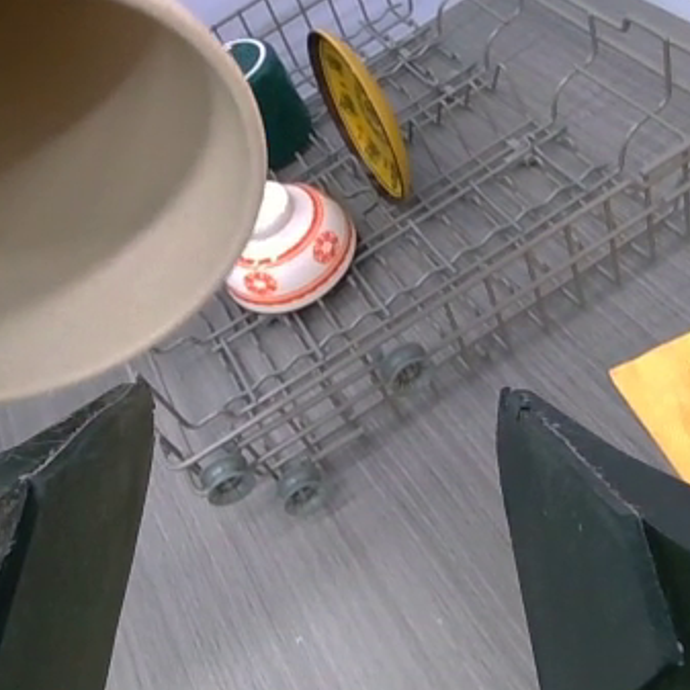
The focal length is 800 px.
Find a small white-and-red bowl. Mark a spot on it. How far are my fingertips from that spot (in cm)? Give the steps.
Where the fingertips would meet: at (319, 407), depth ≈ 14.9 cm
Small white-and-red bowl: at (291, 254), depth ≈ 59.0 cm
Forward = object depth - fingertip depth = 59.0 - 14.9 = 44.1 cm
Right of the fingertips ≈ -2.9 cm
Down from the fingertips ≈ -5.9 cm
Straight-line distance = sqrt(forward^2 + right^2 + down^2) = sqrt(44.1^2 + (-2.9)^2 + (-5.9)^2) = 44.6 cm
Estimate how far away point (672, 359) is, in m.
0.496
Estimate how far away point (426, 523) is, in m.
0.489
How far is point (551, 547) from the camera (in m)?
0.112
